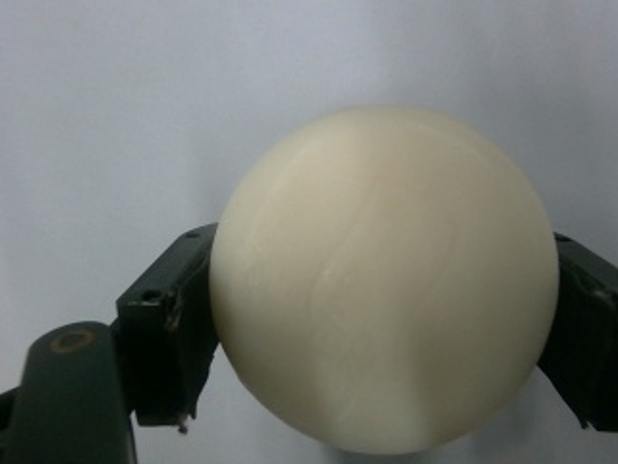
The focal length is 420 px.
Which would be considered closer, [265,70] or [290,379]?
[290,379]

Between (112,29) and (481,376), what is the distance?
121mm

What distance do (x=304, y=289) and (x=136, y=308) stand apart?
0.025 m

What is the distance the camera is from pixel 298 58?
0.109 meters

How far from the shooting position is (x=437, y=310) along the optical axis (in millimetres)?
60

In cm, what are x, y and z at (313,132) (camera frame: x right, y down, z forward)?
(0.1, -1.6, 6.6)

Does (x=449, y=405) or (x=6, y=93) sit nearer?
(x=449, y=405)

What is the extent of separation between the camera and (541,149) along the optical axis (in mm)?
104

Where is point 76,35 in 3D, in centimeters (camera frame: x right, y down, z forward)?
(-6.3, -5.3, 11.5)

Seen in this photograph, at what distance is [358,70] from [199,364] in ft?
0.261

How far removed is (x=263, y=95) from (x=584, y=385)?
0.095m

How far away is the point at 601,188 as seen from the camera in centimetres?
10.3

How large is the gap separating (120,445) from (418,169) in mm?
51

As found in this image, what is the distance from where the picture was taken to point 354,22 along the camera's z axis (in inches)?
4.21

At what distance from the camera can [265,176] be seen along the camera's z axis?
6.7 centimetres

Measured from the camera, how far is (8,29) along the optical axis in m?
0.117

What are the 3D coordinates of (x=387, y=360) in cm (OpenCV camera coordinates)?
(1.2, 1.9, 6.2)

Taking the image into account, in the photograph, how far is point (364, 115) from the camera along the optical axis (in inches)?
2.58

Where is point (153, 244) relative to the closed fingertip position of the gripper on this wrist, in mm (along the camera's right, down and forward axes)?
(-56, -3, 5)

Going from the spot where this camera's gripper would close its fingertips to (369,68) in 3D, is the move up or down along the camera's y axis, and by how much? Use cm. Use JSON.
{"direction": "up", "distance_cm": 4.8}

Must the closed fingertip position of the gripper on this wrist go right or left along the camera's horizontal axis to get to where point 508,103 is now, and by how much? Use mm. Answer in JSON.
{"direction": "right", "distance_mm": 37}

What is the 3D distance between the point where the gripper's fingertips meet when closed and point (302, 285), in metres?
0.052

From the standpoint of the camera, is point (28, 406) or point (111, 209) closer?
point (28, 406)

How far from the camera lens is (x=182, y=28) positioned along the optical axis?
0.112m
